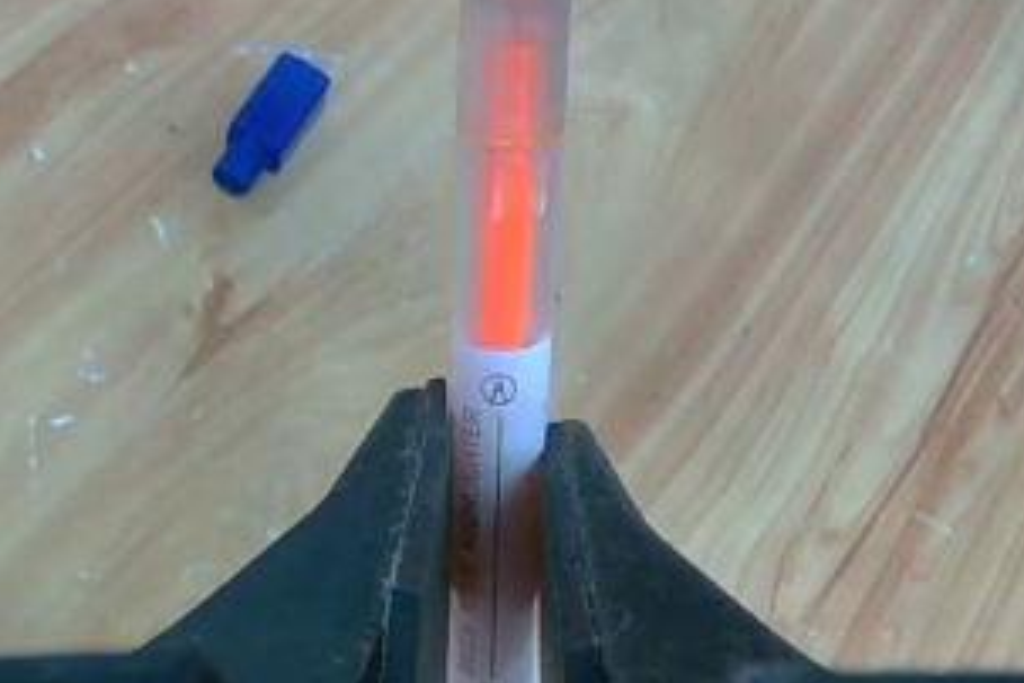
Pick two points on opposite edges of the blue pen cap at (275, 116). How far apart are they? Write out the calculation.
Real size ≈ 3.4 cm
Edge pixels: (223, 190), (311, 66)
Apparent size = √((311 − 223)² + (190 − 66)²) = 152 px
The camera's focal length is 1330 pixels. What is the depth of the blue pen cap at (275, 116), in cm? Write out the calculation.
Depth = focal length × real size ÷ apparent size = 1330 × 3.4 ÷ 152 = 29.8 cm
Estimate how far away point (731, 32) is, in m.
0.344
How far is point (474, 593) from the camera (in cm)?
13.4
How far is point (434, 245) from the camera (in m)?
0.291
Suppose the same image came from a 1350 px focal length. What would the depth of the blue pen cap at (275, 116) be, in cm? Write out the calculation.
Depth = focal length × real size ÷ apparent size = 1350 × 3.4 ÷ 152 = 30.2 cm
